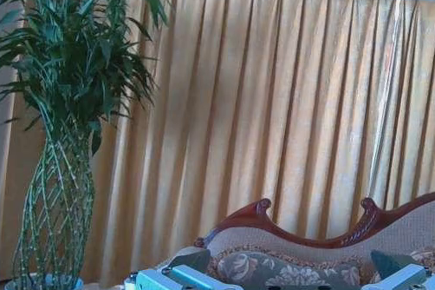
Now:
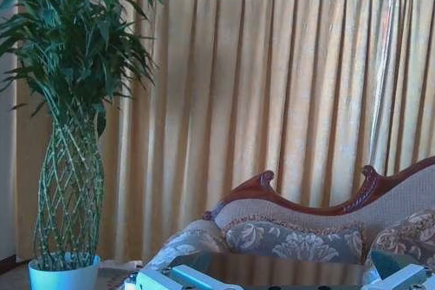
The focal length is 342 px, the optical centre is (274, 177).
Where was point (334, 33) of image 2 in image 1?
[338, 63]
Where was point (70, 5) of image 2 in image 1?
[74, 23]
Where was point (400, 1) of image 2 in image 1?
[404, 36]
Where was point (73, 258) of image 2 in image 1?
[54, 281]
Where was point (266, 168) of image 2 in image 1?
[263, 195]
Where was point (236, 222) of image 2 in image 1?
[228, 252]
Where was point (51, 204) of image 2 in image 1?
[36, 223]
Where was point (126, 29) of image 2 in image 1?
[129, 49]
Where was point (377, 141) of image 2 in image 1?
[377, 172]
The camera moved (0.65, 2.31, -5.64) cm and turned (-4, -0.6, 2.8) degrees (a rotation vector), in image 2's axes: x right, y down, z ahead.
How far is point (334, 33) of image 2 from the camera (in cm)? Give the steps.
Same point in image 1: (338, 63)
Lens distortion: small
Corrected for the turn = (338, 63) rotated by (4, 0.6, -2.8) degrees = (337, 32)
Shift in x = 337 - 334 = 3 px, too small to triangulate
Depth by eye: about 234.8 cm
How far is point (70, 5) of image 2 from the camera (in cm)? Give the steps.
Same point in image 1: (74, 23)
Lens distortion: small
Corrected for the turn = (74, 23) rotated by (4, 0.6, -2.8) degrees = (64, 5)
Shift in x = 64 - 70 = -6 px, too small to triangulate
Depth by eye: about 154.9 cm
